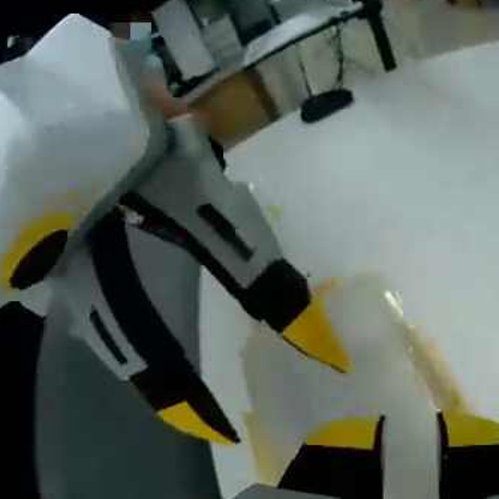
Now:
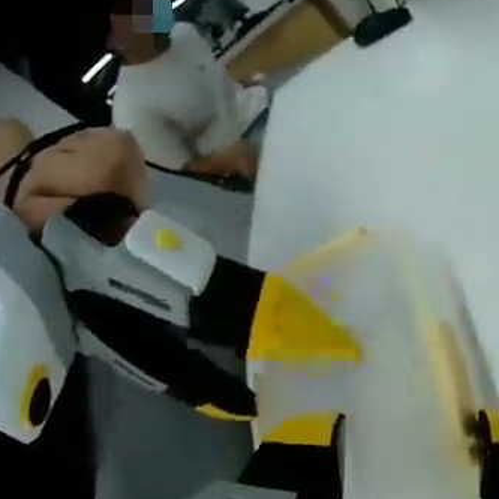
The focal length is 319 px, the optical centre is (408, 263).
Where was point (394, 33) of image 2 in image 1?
[339, 113]
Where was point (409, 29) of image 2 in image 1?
[354, 109]
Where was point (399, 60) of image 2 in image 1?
[347, 138]
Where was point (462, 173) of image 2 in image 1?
[415, 235]
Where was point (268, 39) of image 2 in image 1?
[201, 106]
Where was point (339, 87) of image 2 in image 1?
[289, 159]
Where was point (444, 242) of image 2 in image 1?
[406, 291]
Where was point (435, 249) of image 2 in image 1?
[399, 298]
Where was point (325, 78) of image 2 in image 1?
[274, 150]
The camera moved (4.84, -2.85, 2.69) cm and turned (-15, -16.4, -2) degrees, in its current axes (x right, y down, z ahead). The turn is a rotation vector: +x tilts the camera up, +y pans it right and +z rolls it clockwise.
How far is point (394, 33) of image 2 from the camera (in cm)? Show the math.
Match in image 1: (339, 113)
Lens distortion: too large to triangulate
Estimated depth: about 39.2 cm
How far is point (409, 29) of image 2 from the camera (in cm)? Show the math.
Match in image 1: (354, 109)
Lens distortion: too large to triangulate
Estimated depth: about 37.8 cm
